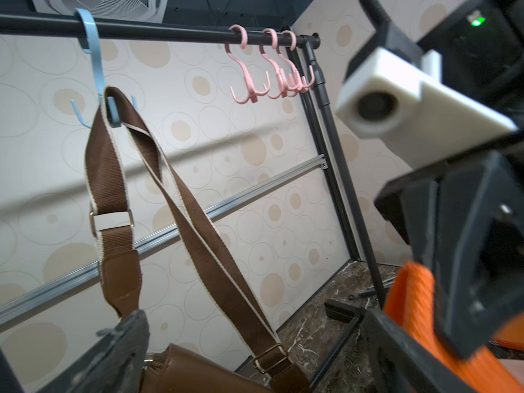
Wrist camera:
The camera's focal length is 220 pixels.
Suppose a leash fixed at the camera lets a toy go as far as the orange strap at [482, 371] at most. Could the toy get to the blue hook at [89, 44]?
Answer: no
Which direction, right or left, must x grow across the image so that the blue hook at [89, 44] gets a larger x than the orange strap at [482, 371]?
Answer: left
If I exchange the positions of the blue hook at [89, 44] and the orange strap at [482, 371], which way does the orange strap at [482, 371] travel in this photo, left or right?
Answer: left
